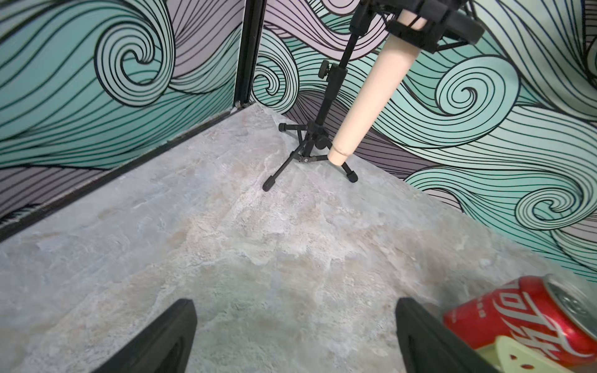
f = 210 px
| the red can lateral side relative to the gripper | Right. |
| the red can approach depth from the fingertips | 5.0 cm. |
